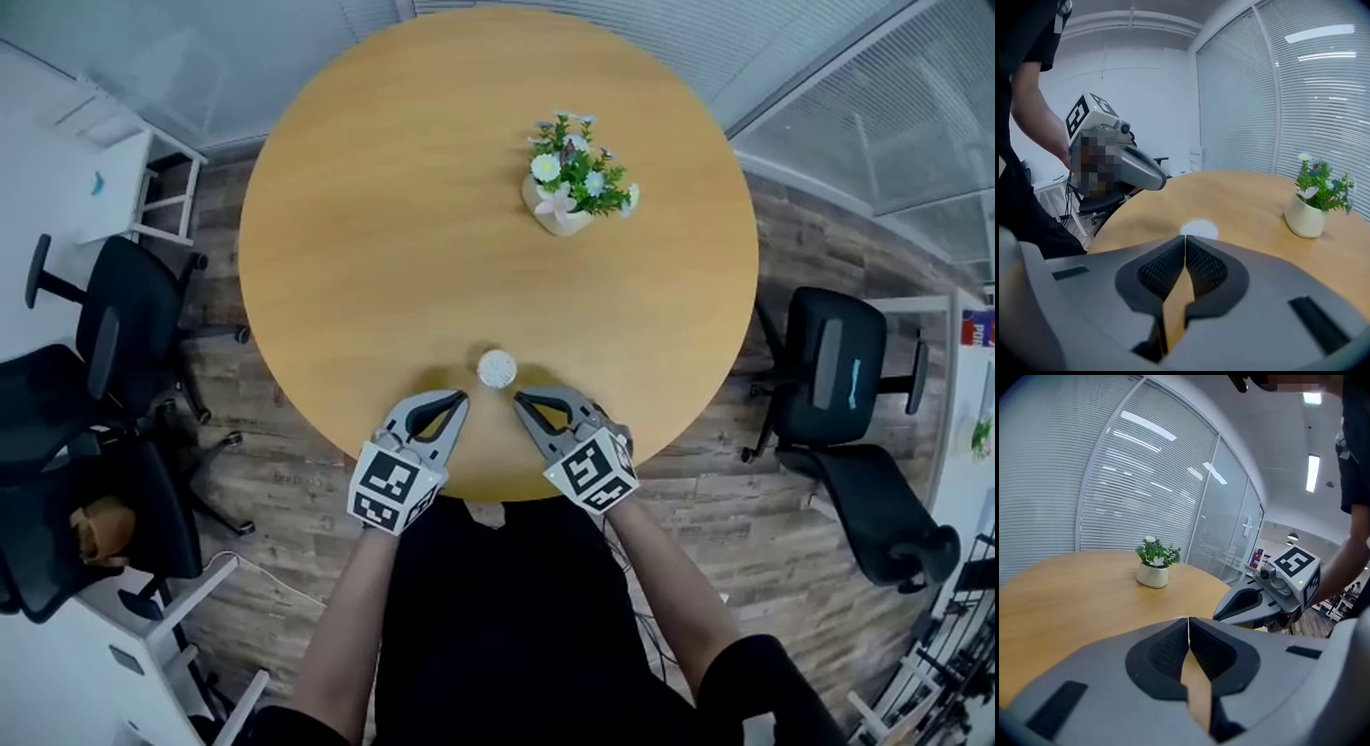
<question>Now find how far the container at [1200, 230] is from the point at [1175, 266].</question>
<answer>Going straight from the point at [1175, 266] to the container at [1200, 230] covers 7.6 cm.</answer>
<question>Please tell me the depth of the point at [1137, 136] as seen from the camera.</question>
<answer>The point at [1137, 136] has a depth from the camera of 147.5 cm.</answer>
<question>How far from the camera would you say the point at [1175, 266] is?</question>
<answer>Relative to the camera, the point at [1175, 266] sits at a depth of 8.4 cm.</answer>
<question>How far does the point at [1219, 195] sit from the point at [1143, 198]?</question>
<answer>The point at [1143, 198] and the point at [1219, 195] are 29.6 cm apart.</answer>
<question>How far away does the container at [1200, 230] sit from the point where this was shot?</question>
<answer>Seen from the camera, the container at [1200, 230] lies at a depth of 15.3 cm.</answer>
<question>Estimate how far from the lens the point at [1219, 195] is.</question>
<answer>The depth of the point at [1219, 195] is 41.0 cm.</answer>
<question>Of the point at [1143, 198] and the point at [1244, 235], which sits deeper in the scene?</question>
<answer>In terms of distance to the camera, between the point at [1143, 198] and the point at [1244, 235] the larger belongs to the point at [1143, 198].</answer>
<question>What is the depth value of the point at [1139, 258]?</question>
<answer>The range from the camera to the point at [1139, 258] is 6.0 cm.</answer>
